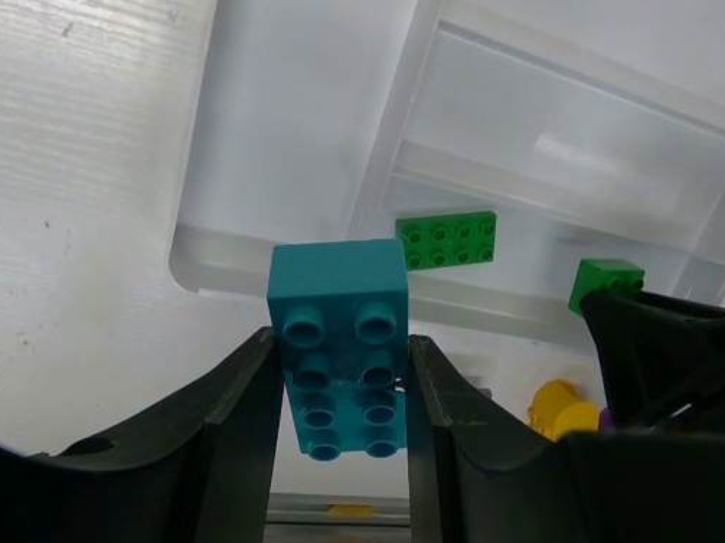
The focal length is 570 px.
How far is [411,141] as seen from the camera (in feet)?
1.085

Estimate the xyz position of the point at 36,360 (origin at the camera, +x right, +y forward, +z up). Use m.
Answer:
(-0.190, 0.327, -0.052)

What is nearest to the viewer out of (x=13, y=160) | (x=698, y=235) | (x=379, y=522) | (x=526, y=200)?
(x=13, y=160)

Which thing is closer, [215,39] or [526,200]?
[215,39]

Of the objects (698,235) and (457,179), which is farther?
(698,235)

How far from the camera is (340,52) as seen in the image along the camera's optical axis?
30.5 centimetres

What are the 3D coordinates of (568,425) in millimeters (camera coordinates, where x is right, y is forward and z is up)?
(152, 414, -113)

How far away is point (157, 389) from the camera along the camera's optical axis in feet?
1.159

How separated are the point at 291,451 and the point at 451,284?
16.3cm

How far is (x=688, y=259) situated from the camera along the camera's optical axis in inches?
16.52

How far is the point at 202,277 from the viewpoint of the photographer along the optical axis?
0.317m

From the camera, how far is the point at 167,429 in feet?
0.266

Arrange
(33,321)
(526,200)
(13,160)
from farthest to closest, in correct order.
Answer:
1. (526,200)
2. (33,321)
3. (13,160)

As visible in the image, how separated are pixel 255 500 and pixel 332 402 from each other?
4.0 cm

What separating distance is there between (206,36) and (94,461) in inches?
10.52

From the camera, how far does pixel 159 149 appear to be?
0.300m

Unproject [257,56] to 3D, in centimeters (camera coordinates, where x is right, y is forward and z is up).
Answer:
(-5.5, 29.5, 11.2)

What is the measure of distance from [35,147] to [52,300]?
8.5 cm

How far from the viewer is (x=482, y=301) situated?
0.386 metres

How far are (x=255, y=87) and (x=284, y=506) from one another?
0.976 ft

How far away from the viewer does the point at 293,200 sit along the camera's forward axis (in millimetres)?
328

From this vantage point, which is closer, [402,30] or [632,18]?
[402,30]
